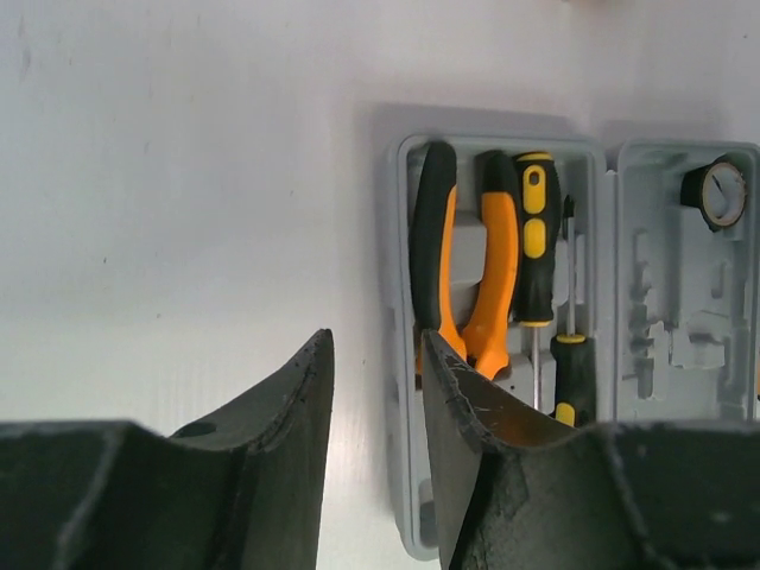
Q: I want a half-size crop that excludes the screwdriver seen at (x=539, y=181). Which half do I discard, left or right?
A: Right
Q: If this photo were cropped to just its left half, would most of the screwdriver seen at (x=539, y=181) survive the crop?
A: No
